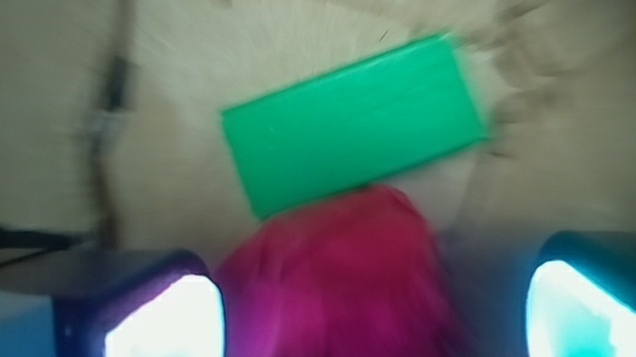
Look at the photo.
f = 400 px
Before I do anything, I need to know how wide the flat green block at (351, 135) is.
2.9 cm

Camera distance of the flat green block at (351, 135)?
9.9 cm

